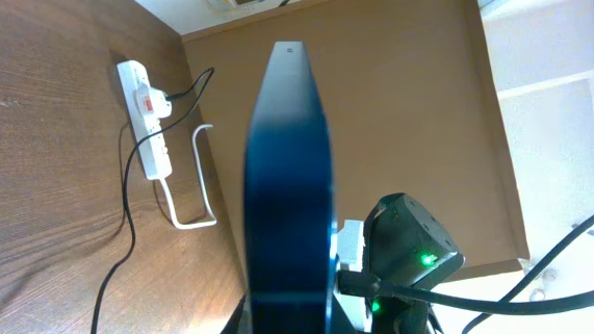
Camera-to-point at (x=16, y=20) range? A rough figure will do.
37 centimeters

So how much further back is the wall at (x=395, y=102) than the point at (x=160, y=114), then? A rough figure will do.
35 centimeters

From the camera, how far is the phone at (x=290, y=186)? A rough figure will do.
6 centimeters

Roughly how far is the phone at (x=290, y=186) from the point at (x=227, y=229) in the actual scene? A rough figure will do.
93 centimeters

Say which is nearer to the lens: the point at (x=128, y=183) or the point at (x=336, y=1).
the point at (x=128, y=183)

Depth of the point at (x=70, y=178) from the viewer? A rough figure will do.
40 centimeters

